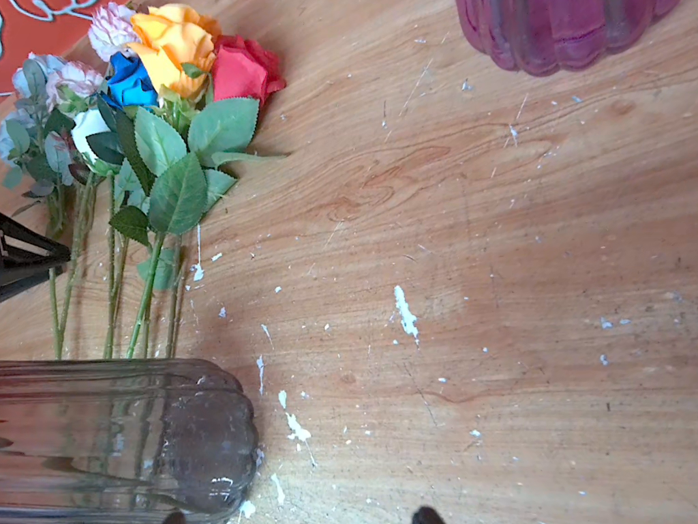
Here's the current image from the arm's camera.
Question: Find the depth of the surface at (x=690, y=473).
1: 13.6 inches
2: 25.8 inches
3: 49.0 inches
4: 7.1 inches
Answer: 4

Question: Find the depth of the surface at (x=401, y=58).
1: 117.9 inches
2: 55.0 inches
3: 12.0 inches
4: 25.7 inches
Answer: 3

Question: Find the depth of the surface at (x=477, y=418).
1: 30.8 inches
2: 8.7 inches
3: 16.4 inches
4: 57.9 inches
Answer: 2

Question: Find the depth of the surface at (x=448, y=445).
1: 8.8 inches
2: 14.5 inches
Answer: 1

